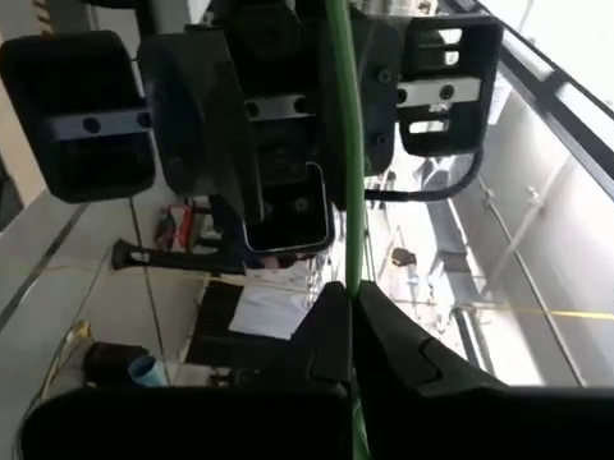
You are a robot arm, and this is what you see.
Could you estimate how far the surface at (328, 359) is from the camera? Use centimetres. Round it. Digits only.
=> 7
